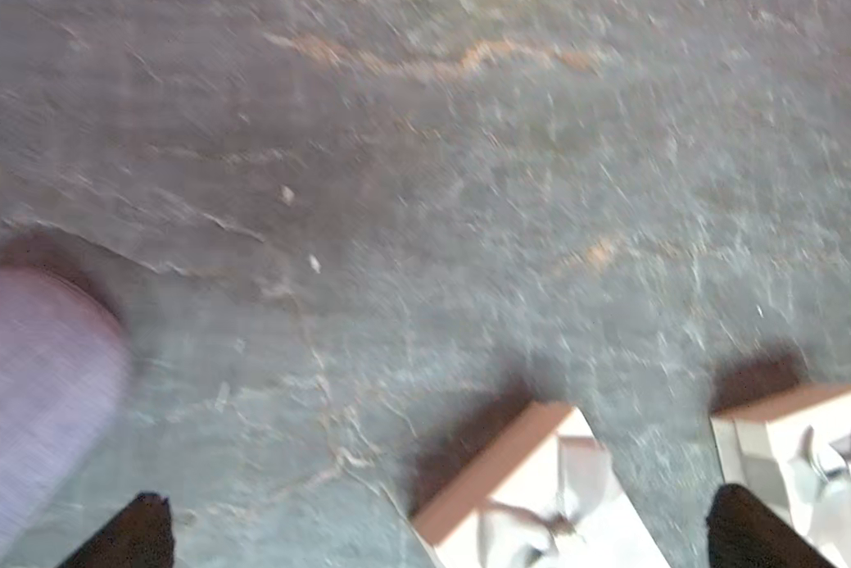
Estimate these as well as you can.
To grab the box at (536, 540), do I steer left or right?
right
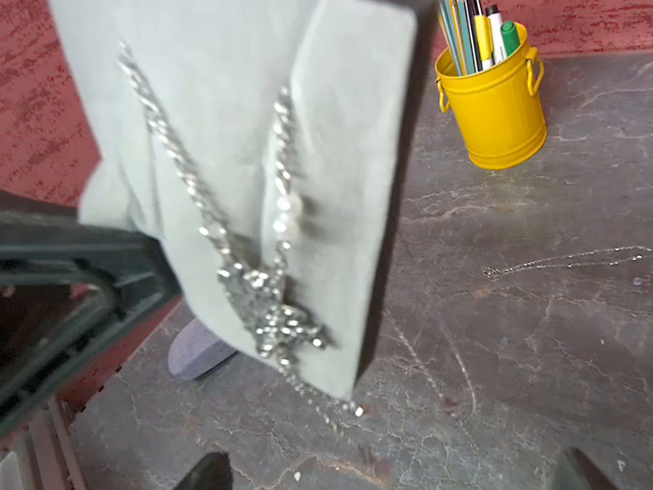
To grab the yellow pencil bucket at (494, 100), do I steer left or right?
right
